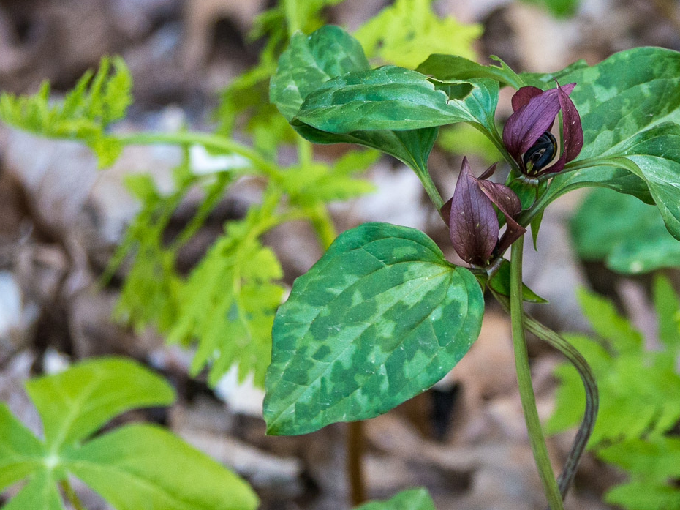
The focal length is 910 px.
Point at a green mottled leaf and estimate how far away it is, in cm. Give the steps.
Location: (368, 329)
Opposite edges: (263, 415), (447, 262)
Size in the image = sqrt((447 - 263)**2 + (415 - 262)**2) = 239 px
True size ~ 7.8 cm
Distance from the camera = focal length * true size / size in the image = 910 * 7.8 / 239 = 29.7 cm
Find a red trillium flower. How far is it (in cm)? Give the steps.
Location: (481, 216)
Opposite edges: (465, 158), (483, 263)
Size in the image = sqrt((483 - 465)**2 + (263 - 158)**2) = 107 px
True size ~ 3.6 cm
Distance from the camera = focal length * true size / size in the image = 910 * 3.6 / 107 = 30.6 cm
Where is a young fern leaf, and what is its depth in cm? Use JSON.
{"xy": [75, 109], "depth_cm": 42.1}
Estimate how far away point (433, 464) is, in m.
0.653
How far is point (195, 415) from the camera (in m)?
0.658
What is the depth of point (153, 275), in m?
0.521
